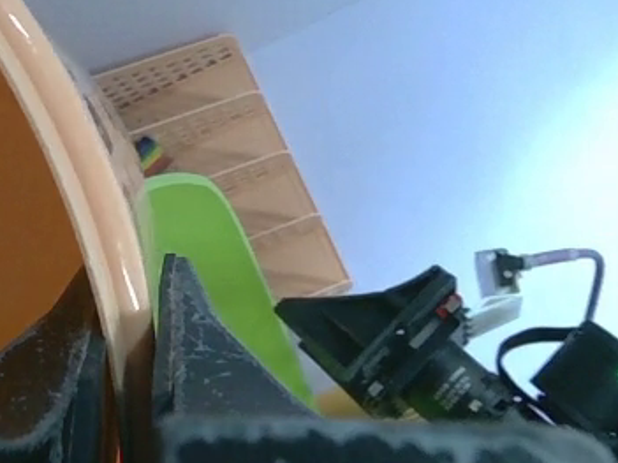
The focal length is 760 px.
| distance camera to pixel column 173, row 236 | 0.602 metres. |
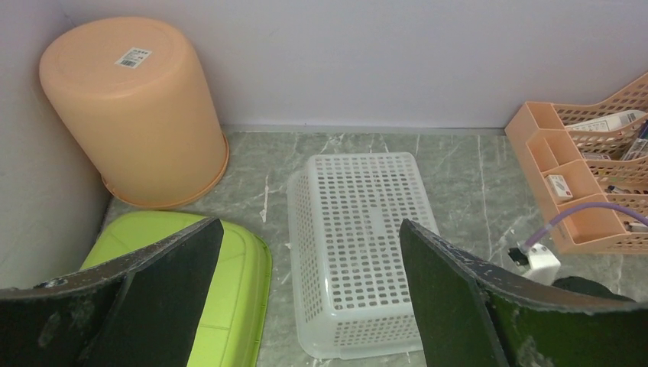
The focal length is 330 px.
| distance camera to pixel column 85, row 226 | 0.560 metres. |
